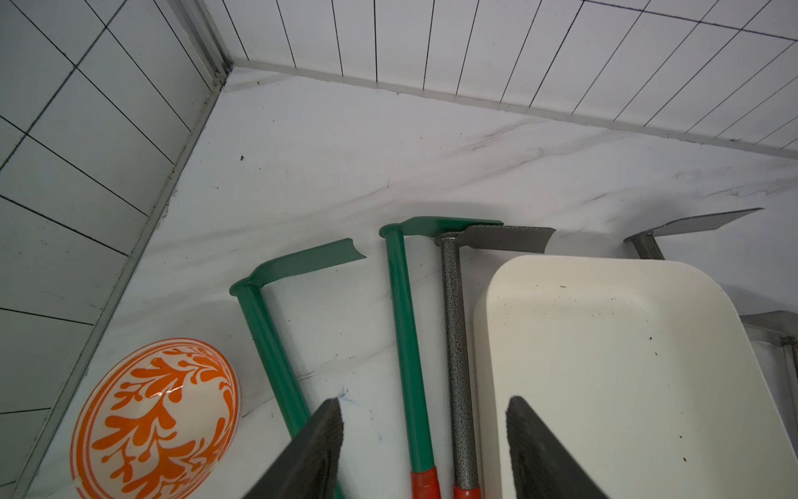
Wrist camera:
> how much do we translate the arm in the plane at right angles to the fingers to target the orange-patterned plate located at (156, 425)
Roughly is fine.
Roughly 220 mm left and 146 mm down.
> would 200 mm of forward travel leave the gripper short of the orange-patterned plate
No
